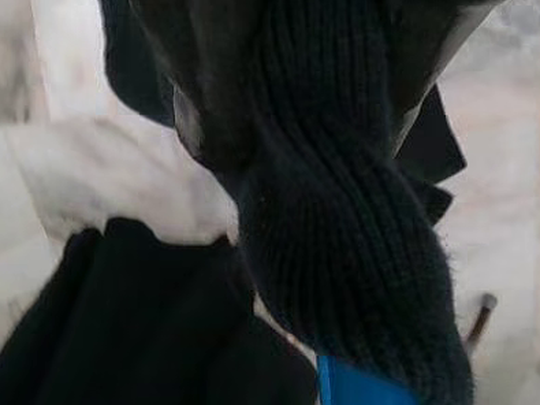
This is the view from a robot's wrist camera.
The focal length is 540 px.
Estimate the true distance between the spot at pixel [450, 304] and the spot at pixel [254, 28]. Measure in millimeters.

38

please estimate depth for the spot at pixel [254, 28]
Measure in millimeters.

61

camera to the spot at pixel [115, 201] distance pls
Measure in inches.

40.5

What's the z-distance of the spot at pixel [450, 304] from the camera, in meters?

0.061

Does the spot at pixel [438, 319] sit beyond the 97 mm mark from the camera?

No

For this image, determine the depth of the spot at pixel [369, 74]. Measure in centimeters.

6.0

